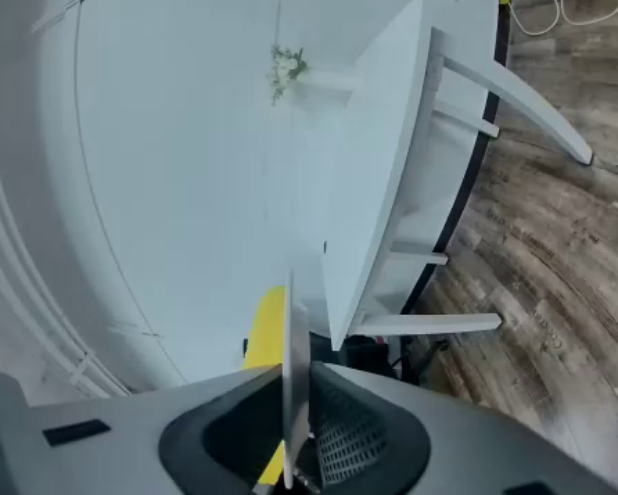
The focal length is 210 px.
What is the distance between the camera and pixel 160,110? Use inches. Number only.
30.1

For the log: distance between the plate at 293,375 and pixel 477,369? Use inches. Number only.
49.1

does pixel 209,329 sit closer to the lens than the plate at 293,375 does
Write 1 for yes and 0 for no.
0

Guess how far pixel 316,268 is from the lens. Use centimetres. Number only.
126.5

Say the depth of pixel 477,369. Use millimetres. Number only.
806

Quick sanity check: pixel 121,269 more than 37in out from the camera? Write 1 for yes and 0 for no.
1

